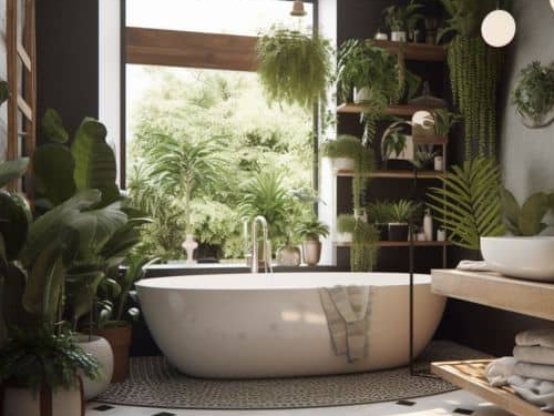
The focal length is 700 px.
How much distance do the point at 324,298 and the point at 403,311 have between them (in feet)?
1.77

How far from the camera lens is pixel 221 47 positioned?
5.26 m

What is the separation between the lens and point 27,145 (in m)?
3.89

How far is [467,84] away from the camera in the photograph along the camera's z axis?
4.74 m

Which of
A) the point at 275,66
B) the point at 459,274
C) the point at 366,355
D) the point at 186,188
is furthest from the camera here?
the point at 186,188

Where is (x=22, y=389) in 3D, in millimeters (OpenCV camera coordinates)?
(-851, 608, 2372)

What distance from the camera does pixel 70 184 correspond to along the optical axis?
11.3ft

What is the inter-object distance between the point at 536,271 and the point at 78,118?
10.3 feet

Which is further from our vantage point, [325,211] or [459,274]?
[325,211]

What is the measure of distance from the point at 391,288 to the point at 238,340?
38.0 inches

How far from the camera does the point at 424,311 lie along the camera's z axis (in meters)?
4.29

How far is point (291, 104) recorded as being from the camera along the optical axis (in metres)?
4.98

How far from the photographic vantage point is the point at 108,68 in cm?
509

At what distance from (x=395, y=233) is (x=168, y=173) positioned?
1938mm

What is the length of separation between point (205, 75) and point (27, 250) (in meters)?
6.09

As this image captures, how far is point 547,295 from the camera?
271cm

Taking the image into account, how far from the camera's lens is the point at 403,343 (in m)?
4.25

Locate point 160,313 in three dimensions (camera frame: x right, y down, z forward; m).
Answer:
(-0.67, 0.60, 4.02)

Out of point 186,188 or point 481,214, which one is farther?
point 186,188

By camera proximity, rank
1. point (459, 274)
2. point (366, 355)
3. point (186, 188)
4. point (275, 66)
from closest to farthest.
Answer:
point (459, 274), point (366, 355), point (275, 66), point (186, 188)

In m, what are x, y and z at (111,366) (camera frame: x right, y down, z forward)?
(-0.87, 0.83, 3.71)

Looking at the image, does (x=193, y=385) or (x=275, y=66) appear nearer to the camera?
(x=193, y=385)

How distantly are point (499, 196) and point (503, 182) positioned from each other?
304mm
